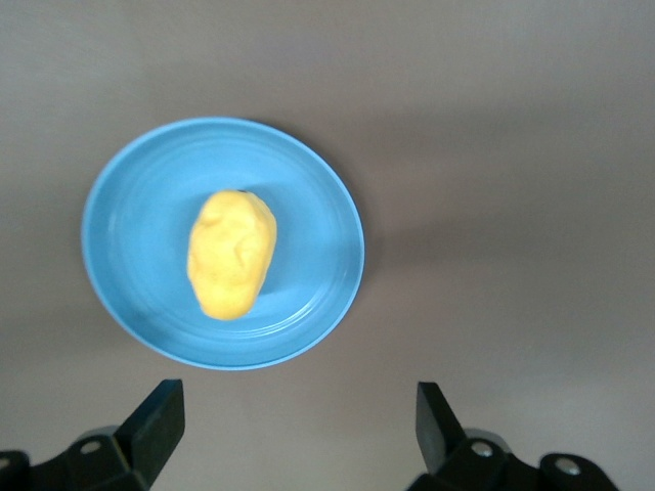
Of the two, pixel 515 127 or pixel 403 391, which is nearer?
pixel 515 127

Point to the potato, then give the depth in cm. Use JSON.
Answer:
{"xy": [232, 255], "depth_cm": 24.7}

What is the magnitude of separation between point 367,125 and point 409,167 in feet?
0.147

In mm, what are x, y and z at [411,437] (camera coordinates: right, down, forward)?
(84, 195, 404)

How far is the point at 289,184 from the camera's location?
28.8 centimetres

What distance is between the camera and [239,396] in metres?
0.368

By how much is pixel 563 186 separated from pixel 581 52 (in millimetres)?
96

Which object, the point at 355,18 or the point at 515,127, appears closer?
the point at 355,18

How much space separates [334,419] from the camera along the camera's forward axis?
38.7cm

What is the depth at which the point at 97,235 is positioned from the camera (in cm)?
28.0

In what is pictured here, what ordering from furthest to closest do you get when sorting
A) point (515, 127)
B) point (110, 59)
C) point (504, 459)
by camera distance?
point (515, 127)
point (110, 59)
point (504, 459)

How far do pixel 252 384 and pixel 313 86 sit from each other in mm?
261

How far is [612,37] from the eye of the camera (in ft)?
0.897

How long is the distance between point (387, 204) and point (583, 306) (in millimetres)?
212

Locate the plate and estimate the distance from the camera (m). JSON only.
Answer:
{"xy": [134, 184], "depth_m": 0.277}

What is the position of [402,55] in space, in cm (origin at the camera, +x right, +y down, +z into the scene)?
(4.9, -13.0, 26.8)

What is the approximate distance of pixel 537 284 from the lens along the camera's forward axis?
345 millimetres

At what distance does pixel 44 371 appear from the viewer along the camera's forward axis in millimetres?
342

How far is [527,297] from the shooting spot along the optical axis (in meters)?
0.349
